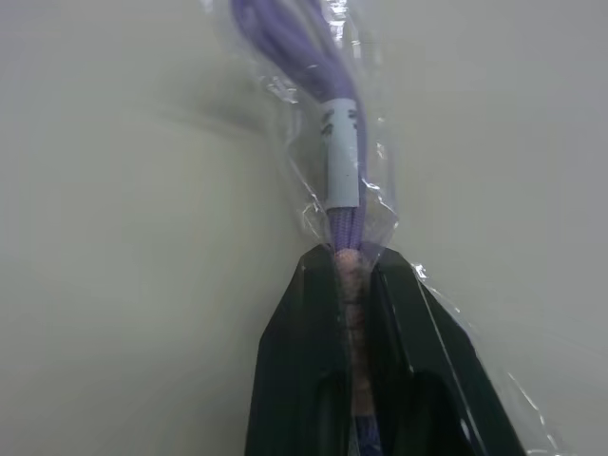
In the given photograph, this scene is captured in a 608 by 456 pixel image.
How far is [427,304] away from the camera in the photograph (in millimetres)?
69

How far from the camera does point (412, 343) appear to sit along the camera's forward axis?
62 mm

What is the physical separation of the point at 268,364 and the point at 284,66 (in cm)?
7.8

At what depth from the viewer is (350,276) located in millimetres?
84

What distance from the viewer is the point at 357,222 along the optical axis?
91 mm

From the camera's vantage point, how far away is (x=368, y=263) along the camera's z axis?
0.275ft

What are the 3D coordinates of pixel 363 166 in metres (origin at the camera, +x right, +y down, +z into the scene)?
(0.015, -0.016, 0.096)

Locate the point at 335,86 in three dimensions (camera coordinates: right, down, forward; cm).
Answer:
(0.8, -3.7, 9.6)

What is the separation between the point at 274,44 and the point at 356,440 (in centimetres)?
9.9

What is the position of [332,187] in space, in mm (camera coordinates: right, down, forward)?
(7, -10, 92)

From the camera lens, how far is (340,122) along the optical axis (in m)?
0.09

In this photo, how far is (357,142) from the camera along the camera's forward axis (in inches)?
3.70

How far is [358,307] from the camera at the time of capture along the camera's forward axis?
0.270 feet

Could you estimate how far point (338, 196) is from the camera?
91 mm
